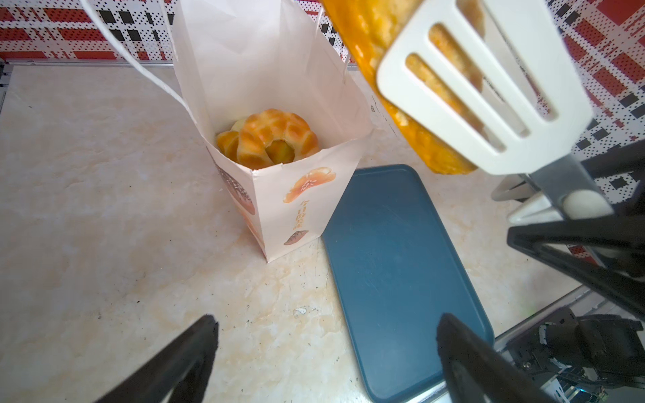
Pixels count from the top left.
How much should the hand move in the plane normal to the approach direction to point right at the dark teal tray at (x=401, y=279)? 14.3 cm right; 22.8 cm down
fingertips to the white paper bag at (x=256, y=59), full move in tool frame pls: 9.3 cm left; 10.8 cm up; 29.6 cm forward
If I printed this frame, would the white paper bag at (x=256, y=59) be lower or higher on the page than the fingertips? higher
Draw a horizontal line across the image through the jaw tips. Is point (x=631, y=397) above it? no
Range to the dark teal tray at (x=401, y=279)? about 42.4 cm
